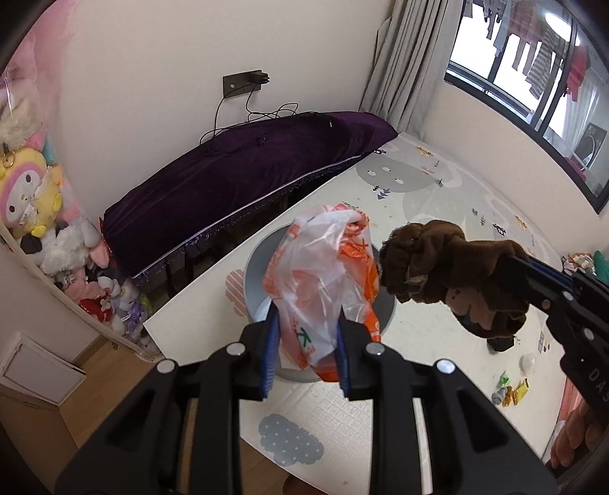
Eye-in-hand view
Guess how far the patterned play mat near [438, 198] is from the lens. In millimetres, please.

about 934 millimetres

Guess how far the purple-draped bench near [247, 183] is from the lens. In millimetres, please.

about 677 millimetres

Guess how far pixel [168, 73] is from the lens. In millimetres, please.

about 453 millimetres

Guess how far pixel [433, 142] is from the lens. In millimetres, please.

about 1316 millimetres

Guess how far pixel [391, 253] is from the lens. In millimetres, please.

about 150 millimetres

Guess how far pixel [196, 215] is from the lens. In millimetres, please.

about 600 millimetres

